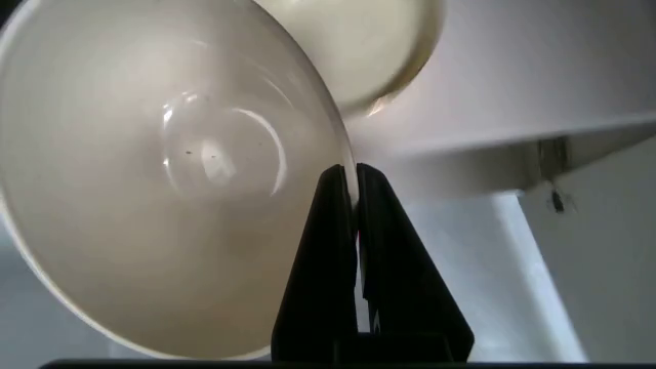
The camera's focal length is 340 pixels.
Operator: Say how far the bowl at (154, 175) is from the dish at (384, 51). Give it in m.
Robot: 0.198m
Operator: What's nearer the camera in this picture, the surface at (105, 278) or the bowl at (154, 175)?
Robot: the surface at (105, 278)
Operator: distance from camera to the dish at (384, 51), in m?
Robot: 0.275m
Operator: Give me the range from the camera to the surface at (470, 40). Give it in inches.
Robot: 10.1in
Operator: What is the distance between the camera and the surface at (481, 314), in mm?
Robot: 553mm
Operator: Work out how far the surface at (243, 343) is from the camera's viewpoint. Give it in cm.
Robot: 15.4cm
